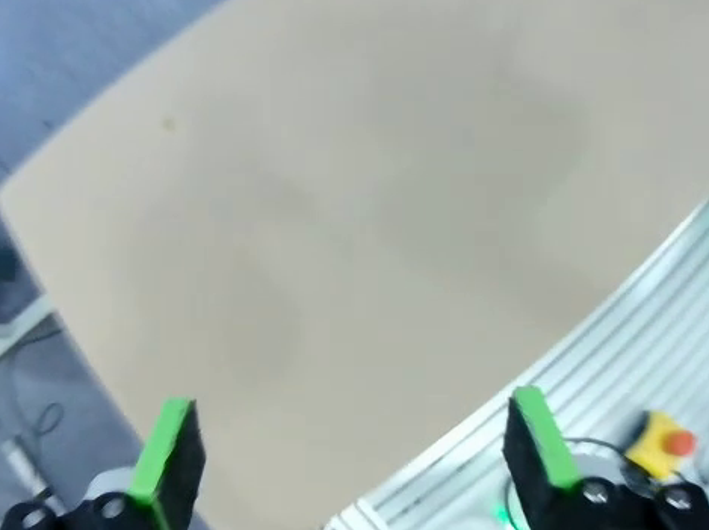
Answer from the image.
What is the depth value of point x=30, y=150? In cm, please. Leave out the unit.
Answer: 157.2
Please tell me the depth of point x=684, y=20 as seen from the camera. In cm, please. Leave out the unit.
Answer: 64.8
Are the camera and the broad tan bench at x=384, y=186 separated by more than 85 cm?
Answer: no
